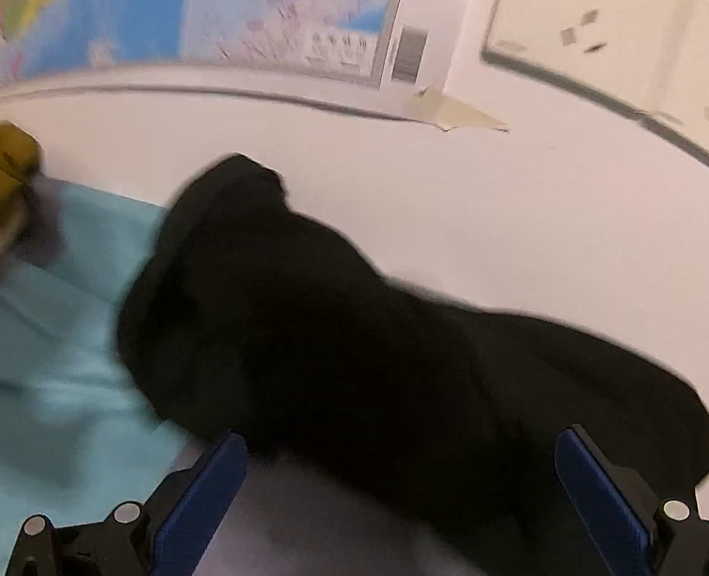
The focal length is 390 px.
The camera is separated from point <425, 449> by 143 millimetres.
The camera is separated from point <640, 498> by 60 millimetres.
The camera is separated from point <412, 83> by 181 millimetres.
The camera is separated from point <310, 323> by 155 millimetres.
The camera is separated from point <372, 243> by 244 millimetres.
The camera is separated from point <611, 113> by 148 millimetres.
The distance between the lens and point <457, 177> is 202 millimetres.
